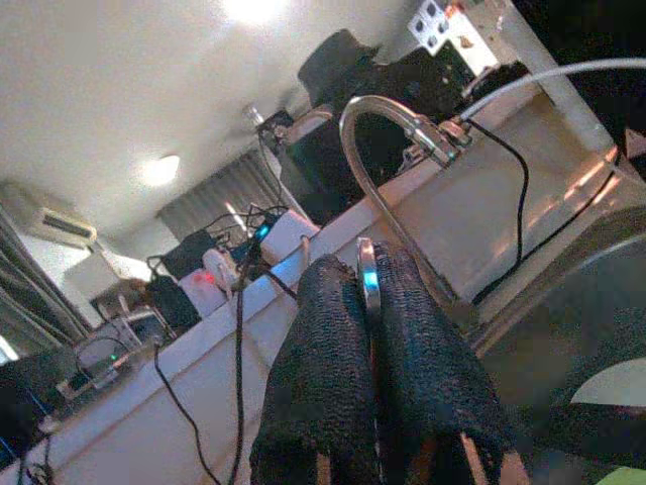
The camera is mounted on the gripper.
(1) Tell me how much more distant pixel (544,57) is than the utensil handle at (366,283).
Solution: By about 46.5 centimetres.
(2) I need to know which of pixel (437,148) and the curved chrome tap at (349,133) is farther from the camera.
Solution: The more distant is the curved chrome tap at (349,133).
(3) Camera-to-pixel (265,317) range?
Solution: It's 54.2 centimetres away.
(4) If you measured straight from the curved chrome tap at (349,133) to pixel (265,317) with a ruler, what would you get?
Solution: Looks like 26.0 centimetres.
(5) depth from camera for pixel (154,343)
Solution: Pixel (154,343) sits about 51.8 centimetres away.
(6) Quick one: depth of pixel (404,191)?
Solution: Approximately 59.9 centimetres.
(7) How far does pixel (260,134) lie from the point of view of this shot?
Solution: Depth: 77.5 centimetres.
